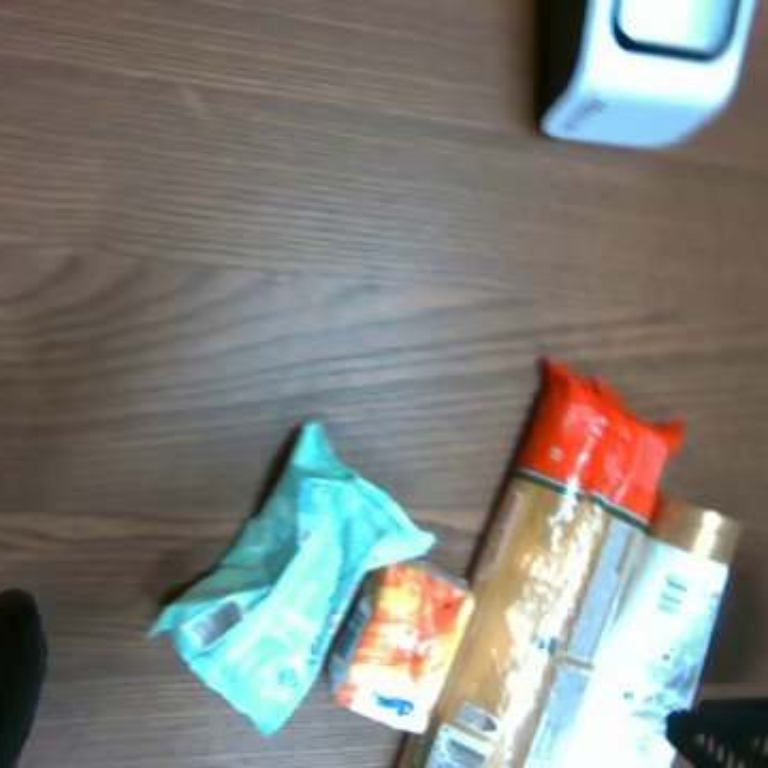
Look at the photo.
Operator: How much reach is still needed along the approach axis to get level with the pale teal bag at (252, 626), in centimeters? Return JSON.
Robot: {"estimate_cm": 16.8}
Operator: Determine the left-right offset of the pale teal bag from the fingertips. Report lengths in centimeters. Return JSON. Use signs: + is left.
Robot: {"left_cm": 6.8}
